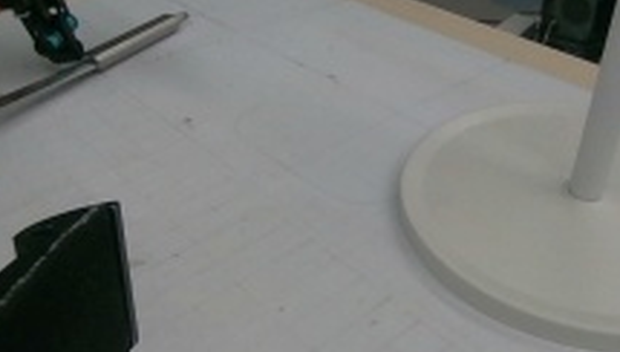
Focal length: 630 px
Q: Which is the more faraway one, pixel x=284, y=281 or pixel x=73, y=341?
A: Pixel x=284, y=281
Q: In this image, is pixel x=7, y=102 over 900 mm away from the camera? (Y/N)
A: N
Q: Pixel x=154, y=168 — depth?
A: Approx. 401 mm
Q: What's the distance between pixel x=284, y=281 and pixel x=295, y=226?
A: Approx. 43 mm
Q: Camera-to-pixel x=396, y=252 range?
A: Approx. 324 mm
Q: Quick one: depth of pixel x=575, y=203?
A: Approx. 332 mm
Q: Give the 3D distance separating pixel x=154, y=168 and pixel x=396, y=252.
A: Approx. 167 mm
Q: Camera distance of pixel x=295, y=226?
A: Approx. 347 mm
